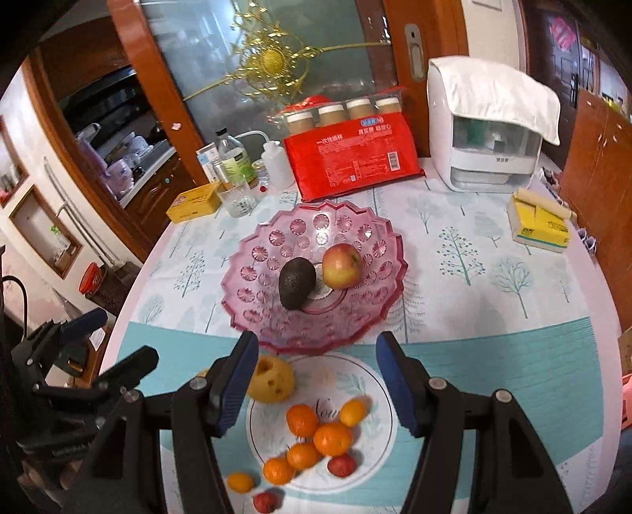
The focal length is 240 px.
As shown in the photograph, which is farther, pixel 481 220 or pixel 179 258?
pixel 179 258

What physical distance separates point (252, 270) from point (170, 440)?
1.120ft

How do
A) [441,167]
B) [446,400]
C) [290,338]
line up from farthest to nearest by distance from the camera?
[441,167] → [290,338] → [446,400]

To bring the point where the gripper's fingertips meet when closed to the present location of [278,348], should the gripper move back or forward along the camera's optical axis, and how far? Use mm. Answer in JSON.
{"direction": "forward", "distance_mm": 143}

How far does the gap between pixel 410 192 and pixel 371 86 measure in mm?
316

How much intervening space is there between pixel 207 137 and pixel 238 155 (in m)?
0.191

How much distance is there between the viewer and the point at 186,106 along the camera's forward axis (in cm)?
52.2

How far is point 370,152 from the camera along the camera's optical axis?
45.6 centimetres

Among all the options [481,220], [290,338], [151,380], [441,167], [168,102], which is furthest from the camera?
[168,102]

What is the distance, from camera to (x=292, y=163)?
0.476 meters

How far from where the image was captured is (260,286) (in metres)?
0.391

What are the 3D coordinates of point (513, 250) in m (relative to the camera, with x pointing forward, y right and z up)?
(0.338, 0.366, 0.041)

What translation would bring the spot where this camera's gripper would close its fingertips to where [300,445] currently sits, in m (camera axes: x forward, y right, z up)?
(0.102, -0.021, -0.168)

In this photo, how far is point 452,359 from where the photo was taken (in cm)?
27.5

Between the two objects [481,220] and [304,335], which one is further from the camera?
[481,220]

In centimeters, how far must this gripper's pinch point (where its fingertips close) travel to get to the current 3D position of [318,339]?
16.8

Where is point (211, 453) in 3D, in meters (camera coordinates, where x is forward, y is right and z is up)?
(0.047, -0.029, -0.049)

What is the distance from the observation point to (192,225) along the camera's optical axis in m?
0.622

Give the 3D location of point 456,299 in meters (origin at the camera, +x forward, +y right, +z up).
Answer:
(0.323, 0.213, -0.042)

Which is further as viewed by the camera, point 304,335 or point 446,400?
point 304,335

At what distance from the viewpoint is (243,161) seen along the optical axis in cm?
58.5

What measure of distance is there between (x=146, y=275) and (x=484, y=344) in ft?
2.519

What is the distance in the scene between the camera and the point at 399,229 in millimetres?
433

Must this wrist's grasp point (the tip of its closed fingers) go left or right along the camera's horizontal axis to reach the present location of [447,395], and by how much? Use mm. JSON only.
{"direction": "right", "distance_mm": 44}

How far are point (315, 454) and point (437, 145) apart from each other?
596mm

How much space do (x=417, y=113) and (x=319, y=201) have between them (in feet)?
1.161

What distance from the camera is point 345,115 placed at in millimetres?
430
